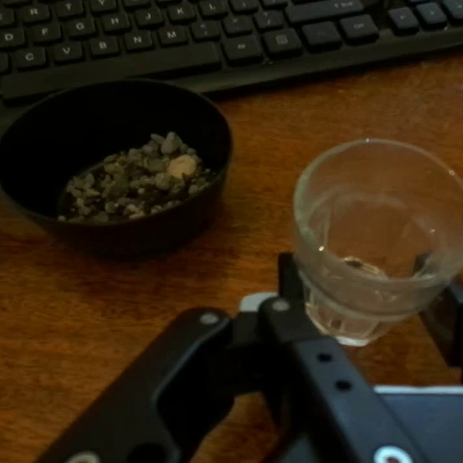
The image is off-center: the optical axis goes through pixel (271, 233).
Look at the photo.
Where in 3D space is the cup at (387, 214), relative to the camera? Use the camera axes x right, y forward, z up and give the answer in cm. (4.1, 16.8, 0.7)
